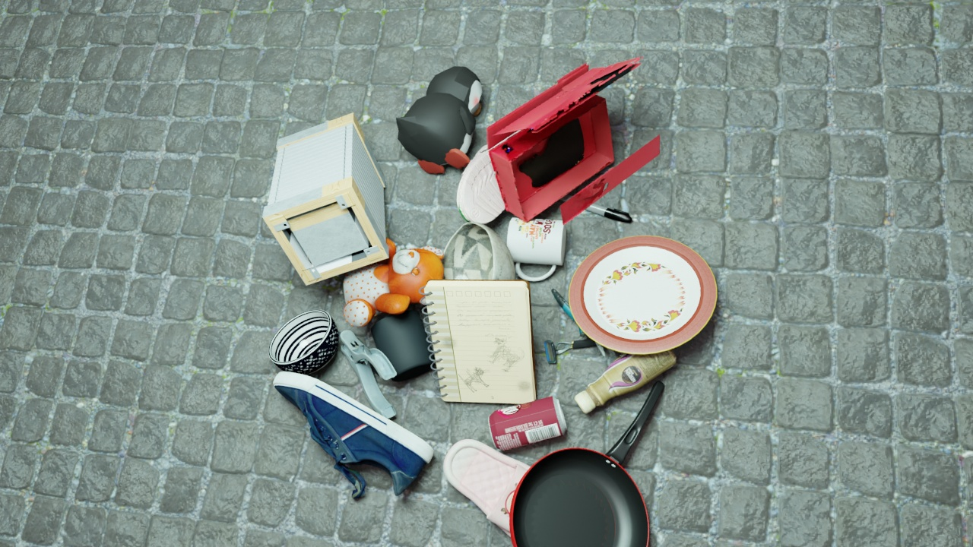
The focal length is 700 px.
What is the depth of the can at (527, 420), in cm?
109.2
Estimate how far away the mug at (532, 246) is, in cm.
117.1
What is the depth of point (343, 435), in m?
1.06
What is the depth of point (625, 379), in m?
1.06
